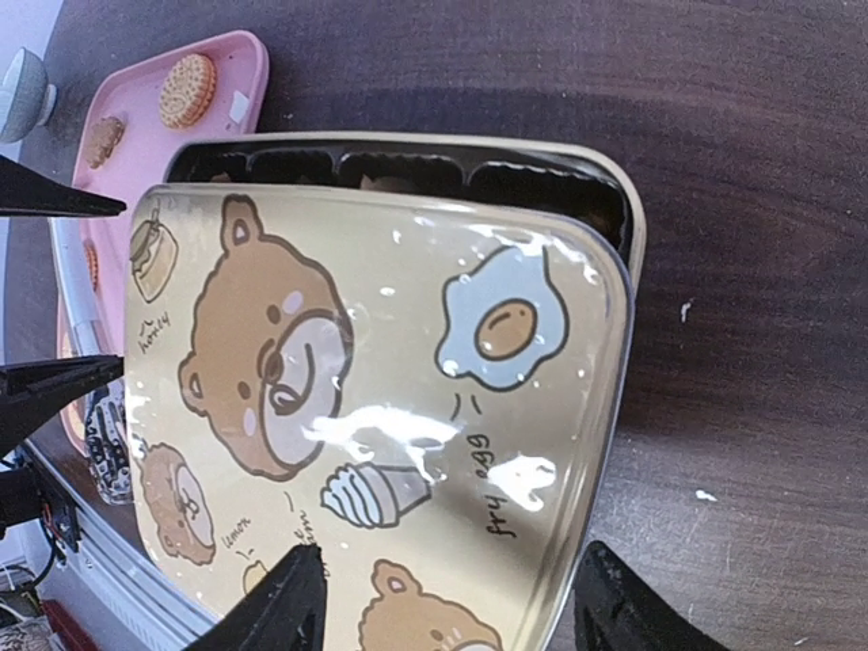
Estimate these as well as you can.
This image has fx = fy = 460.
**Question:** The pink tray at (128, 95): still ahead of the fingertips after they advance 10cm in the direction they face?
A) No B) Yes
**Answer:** B) Yes

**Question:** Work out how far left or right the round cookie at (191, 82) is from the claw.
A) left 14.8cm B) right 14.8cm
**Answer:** A) left 14.8cm

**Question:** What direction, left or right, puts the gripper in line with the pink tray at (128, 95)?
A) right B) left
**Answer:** B) left

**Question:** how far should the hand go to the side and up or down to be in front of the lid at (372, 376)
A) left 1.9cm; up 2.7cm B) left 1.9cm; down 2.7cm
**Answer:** A) left 1.9cm; up 2.7cm

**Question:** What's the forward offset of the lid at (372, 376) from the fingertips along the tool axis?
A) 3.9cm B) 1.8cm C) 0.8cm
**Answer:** A) 3.9cm

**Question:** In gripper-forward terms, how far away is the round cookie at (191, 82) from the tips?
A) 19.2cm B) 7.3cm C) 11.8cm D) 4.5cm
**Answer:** A) 19.2cm

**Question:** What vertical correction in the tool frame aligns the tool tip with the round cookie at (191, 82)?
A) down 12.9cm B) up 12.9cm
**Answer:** B) up 12.9cm

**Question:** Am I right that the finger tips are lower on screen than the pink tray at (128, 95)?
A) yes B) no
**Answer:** A) yes

